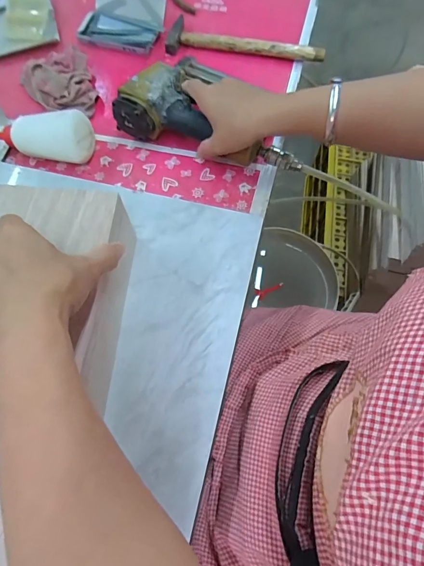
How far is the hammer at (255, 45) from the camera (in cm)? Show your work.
Edge pixels: (165, 40), (324, 49)
Real span across the view ≈ 25.2 cm
Span in the image = sqrt((324 - 165)^2 + (49 - 40)^2) = 159 px
Focal length ≈ 360 px
Depth = focal length * real span / span in the image = 360 * 25.2 / 159 = 57.1 cm
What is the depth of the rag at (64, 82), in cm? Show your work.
Edge pixels: (20, 82), (95, 82)
Real span across the view ≈ 11.3 cm
Span in the image = 95 - 20 = 75 px
Depth = focal length * real span / span in the image = 360 * 11.3 / 75 = 54.2 cm
